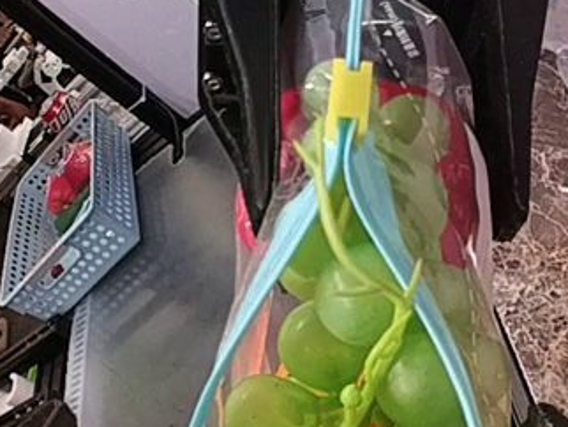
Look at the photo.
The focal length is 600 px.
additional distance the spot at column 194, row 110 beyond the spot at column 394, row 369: 70 centimetres
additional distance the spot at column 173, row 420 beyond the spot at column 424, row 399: 44 centimetres
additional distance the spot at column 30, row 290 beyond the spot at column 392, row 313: 61 centimetres
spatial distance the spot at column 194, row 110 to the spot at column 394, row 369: 73 centimetres
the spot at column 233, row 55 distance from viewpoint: 15 centimetres
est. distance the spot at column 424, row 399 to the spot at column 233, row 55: 10 centimetres
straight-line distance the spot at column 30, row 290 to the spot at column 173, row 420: 29 centimetres
